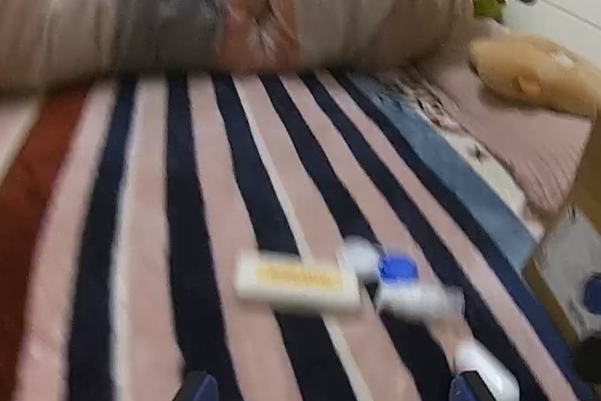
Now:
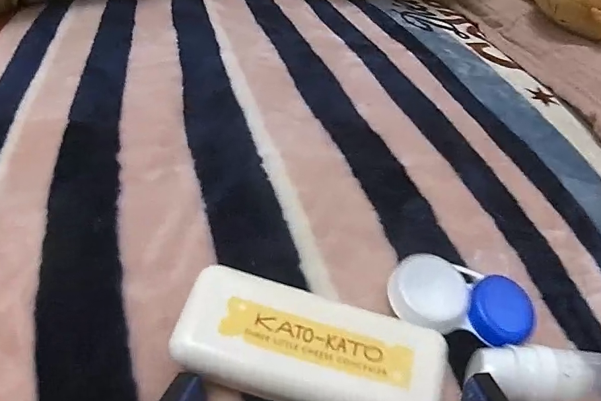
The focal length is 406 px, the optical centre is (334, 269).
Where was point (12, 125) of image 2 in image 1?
[127, 170]
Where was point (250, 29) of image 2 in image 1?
[270, 115]
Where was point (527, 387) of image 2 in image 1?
[405, 304]
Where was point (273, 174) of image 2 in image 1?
[285, 206]
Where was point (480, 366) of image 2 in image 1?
[381, 291]
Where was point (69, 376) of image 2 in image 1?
[187, 284]
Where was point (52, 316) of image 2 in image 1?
[177, 260]
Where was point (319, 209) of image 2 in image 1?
[308, 223]
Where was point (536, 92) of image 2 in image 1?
[474, 151]
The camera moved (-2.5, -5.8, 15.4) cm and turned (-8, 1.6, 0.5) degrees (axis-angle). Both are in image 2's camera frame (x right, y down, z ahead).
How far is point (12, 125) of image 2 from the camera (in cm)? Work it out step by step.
Match in image 1: (127, 170)
Lens distortion: too large to triangulate
Depth by eye ≈ 15.7 cm
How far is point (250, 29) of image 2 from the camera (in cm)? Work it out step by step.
Match in image 1: (270, 115)
Lens distortion: too large to triangulate
Depth by eye ≈ 28.1 cm
